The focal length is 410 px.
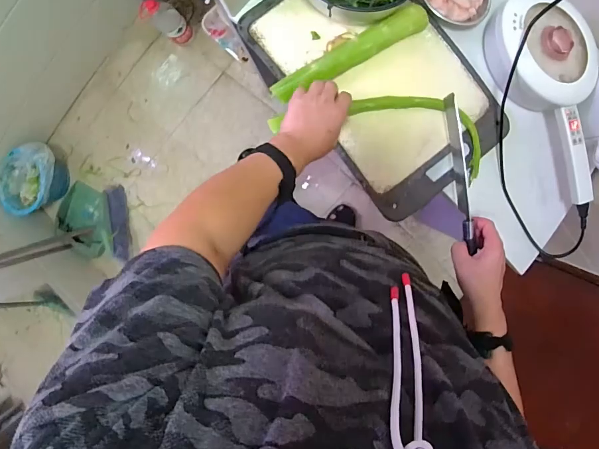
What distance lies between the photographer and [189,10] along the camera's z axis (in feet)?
4.130

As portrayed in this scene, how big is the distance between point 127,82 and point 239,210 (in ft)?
3.842

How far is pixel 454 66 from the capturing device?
24.21 inches

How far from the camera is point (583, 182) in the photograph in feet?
1.794

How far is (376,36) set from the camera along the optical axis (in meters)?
0.581

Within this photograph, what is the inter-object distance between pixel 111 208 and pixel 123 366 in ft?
3.963

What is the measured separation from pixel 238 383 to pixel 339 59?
513mm

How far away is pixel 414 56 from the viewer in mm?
617

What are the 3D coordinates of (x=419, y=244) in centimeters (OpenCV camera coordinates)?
(40.4, 6.5, 133.0)

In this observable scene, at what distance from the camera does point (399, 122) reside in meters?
0.644

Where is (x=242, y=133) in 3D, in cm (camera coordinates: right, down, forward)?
(-19.4, -31.6, 138.1)

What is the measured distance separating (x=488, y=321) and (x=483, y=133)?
0.305 metres

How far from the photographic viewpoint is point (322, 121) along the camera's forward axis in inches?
21.46

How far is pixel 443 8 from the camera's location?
0.591 meters

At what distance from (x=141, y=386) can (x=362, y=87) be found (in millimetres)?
544

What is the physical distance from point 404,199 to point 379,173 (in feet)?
0.191

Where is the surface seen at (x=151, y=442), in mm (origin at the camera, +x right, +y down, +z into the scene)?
(-69, 110, 172)

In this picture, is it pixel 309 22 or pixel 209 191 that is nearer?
pixel 209 191

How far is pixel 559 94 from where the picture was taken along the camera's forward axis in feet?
1.720
